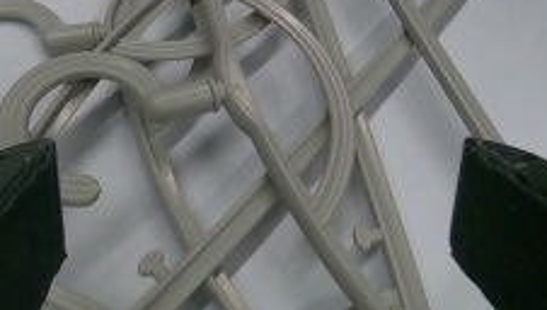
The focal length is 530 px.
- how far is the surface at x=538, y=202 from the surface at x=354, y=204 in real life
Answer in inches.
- Roughly 5.5 inches
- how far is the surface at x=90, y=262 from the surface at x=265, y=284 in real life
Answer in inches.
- Roughly 2.6 inches
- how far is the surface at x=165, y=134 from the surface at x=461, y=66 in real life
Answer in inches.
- Roughly 5.9 inches
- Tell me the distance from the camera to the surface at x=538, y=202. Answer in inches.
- Roughly 3.2 inches
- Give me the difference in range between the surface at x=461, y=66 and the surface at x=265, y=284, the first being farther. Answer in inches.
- Roughly 2.8 inches
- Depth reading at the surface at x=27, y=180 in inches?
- Roughly 3.1 inches
